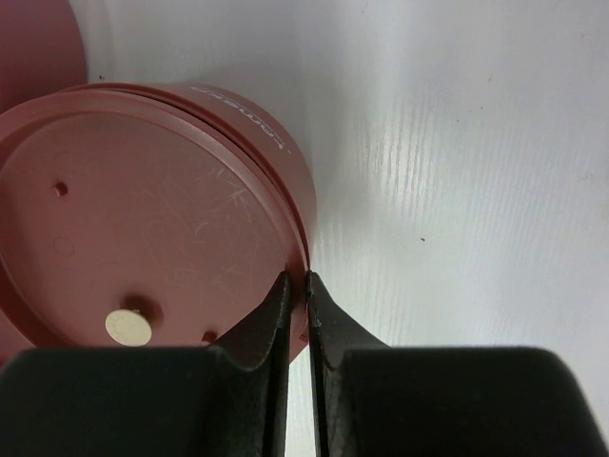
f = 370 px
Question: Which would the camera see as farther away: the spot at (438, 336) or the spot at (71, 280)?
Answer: spot at (438, 336)

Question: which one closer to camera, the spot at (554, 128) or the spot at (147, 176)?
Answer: spot at (147, 176)

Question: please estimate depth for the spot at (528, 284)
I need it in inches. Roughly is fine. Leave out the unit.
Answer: 10

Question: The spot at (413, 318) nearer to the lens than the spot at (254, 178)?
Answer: no

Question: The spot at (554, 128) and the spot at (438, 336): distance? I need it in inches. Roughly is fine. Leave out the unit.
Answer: 6

